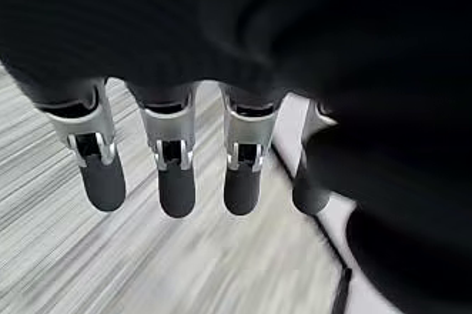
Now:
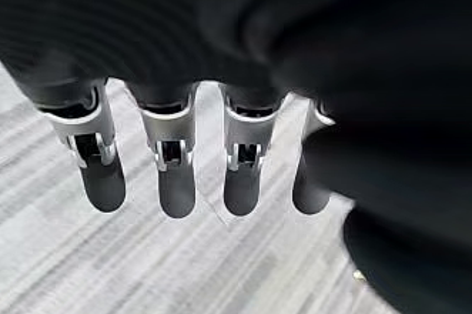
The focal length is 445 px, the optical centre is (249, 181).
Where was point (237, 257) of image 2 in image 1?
out of view
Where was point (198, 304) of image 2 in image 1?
out of view
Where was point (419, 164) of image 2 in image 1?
on the gripper
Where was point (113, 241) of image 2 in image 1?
out of view
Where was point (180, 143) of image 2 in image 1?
on the gripper
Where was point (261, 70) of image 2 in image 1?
on the gripper
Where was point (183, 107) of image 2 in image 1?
on the gripper
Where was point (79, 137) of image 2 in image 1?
on the gripper
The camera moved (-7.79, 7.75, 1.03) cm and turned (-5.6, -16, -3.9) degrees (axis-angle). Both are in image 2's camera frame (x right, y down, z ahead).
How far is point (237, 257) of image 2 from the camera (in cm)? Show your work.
In image 1: out of view, so can't triangulate
Estimated depth ≈ 71.7 cm
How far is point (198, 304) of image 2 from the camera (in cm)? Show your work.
In image 1: out of view, so can't triangulate
Estimated depth ≈ 67.2 cm
